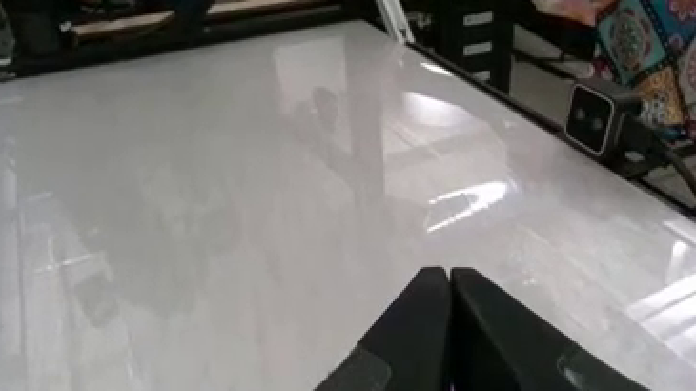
Prompt: camera to point (437, 144) distance pls
Answer in a sentence.
Response: Point (437, 144) sits about 49.2 centimetres away.

Prompt: Please give distance of point (437, 144) from point (218, 117). Tell me briefly.
Response: Roughly 20.0 centimetres.

Prompt: Distance of point (525, 254) from the lens? Tell me briefly.
Response: Roughly 36.5 centimetres.

Prompt: Using depth, how far is point (197, 111) from point (525, 254)? Answer in a sentence.
Response: It's about 33.5 centimetres.

